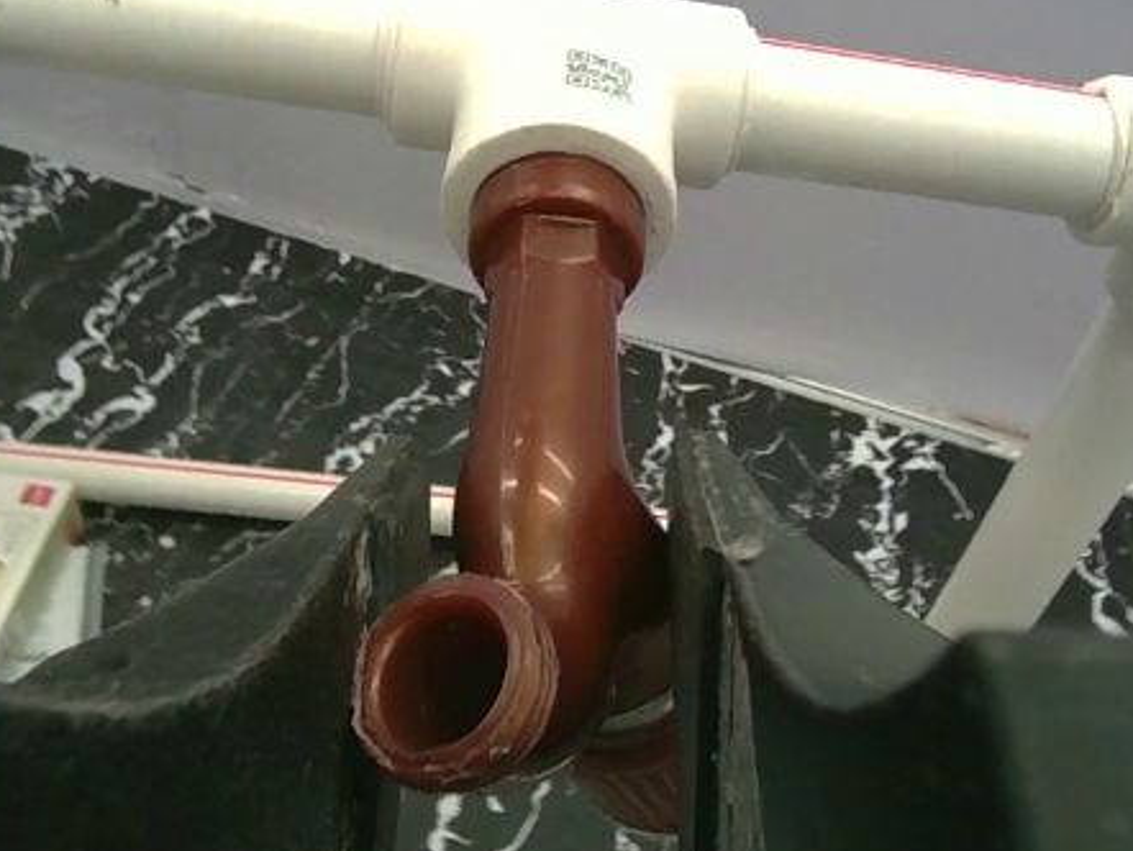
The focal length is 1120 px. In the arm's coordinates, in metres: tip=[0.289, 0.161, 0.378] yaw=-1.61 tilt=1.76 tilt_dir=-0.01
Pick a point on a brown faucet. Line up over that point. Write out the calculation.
Brown faucet: pixel (516, 654)
Spot straight below the gripper: (545, 458)
Offset right in the image ≈ -0.003 m
Offset up in the image ≈ -0.042 m
Image right, in the arm's axes = (cos(yaw), sin(yaw)) = (cos(-1.61), sin(-1.61)) = (-0.039, -0.999)
Image up, in the arm's axes = (-sin(yaw), cos(yaw)) = (0.999, -0.039)
Move = offset right * image right + offset up * image up = -0.003 * (-0.039, -0.999) + (-0.042) * (0.999, -0.039) = (-0.042, 0.005) m
Target = tip + move = (0.289, 0.161) + (-0.042, 0.005) = (0.247, 0.166) m
Length of the move = sqrt((-0.042)^2 + 0.005^2) = 0.042 m
Lined up before moving (within 0.02 m)? 0.042 >= 0.02, so no
